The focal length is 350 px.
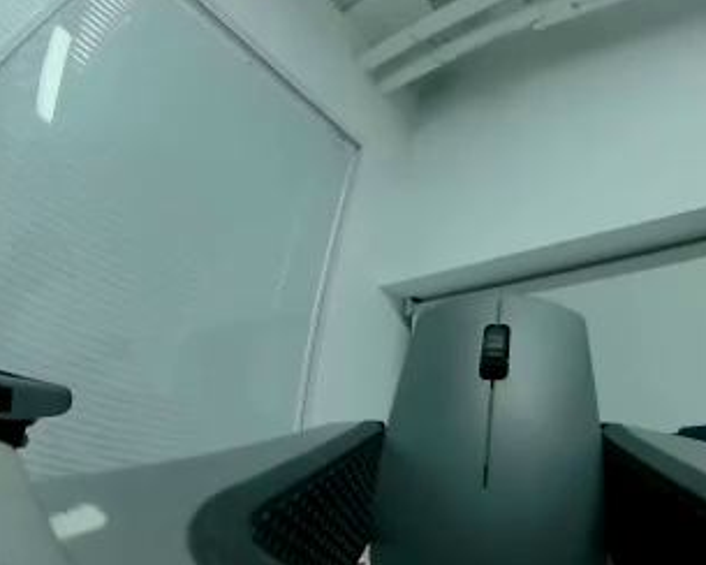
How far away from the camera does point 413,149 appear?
1.743 metres

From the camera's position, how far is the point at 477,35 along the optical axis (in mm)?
1275

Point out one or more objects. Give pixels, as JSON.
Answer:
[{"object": "mouse", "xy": [489, 466]}]

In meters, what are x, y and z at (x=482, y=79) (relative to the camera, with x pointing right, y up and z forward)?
(0.612, 1.080, 1.590)

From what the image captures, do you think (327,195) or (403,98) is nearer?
(327,195)

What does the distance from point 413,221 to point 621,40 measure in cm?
127.4

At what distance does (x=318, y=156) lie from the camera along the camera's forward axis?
4.597ft

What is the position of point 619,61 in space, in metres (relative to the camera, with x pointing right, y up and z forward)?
(1.018, 0.946, 0.992)

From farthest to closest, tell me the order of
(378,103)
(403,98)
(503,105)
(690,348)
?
1. (403,98)
2. (378,103)
3. (503,105)
4. (690,348)

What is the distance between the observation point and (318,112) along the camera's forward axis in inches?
55.47

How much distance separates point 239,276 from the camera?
1122 millimetres

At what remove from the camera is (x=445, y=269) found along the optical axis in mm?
1251

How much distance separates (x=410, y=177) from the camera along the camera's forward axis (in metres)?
1.648

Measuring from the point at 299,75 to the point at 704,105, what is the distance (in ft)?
5.050

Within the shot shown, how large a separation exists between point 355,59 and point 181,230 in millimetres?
1190

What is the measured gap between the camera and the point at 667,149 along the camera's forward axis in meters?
0.739

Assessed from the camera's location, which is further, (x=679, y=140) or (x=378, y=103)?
(x=378, y=103)

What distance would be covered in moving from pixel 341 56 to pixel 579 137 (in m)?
1.158
